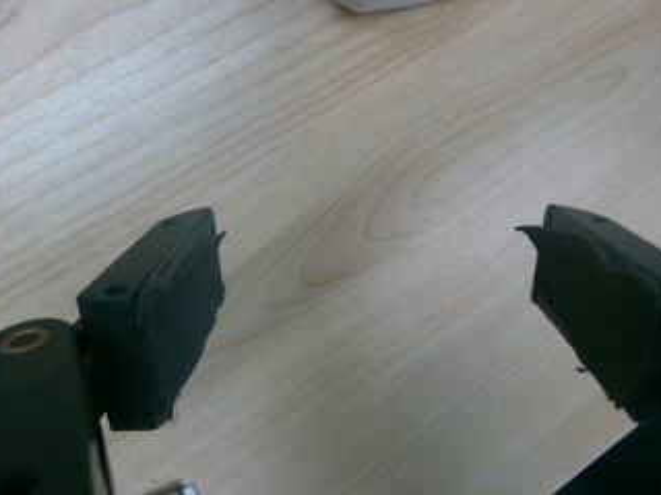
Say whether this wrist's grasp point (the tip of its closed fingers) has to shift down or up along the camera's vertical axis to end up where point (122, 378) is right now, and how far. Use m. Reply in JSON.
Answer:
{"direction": "down", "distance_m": 0.027}

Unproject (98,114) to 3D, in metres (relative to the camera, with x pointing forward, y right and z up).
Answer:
(0.156, -0.079, 0.046)

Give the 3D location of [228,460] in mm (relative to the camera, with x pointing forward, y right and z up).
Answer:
(163, -37, -78)

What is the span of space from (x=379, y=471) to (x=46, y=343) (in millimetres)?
137

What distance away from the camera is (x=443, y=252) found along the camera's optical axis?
173 mm

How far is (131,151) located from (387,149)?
9.1cm

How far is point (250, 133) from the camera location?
0.16m

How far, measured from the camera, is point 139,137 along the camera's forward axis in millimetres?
158

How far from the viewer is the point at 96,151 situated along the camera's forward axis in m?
0.16

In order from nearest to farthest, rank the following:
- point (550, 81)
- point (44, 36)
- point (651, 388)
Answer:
point (651, 388) < point (44, 36) < point (550, 81)

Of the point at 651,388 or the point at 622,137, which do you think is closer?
the point at 651,388

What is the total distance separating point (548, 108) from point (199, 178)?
0.14 meters

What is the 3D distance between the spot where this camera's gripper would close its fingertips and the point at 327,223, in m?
0.06

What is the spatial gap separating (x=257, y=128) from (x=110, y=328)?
10.5cm

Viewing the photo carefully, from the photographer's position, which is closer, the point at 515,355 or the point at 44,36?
the point at 44,36

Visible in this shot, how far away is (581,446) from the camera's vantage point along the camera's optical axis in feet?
0.59

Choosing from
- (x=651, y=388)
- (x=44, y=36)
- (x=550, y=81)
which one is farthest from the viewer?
(x=550, y=81)

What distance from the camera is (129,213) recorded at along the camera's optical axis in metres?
0.16

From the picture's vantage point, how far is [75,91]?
15.5 cm

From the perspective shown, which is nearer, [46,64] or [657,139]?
[46,64]

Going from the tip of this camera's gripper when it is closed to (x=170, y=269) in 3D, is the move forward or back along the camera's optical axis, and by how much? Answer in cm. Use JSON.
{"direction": "back", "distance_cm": 2.3}

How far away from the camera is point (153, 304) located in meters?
0.08

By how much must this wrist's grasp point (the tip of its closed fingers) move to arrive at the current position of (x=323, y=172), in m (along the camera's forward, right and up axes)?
(0.058, -0.012, 0.023)

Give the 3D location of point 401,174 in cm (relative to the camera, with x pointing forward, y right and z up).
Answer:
(17.0, 2.7, 2.8)

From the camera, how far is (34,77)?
15.3 centimetres

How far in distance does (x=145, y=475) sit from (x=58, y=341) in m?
0.11
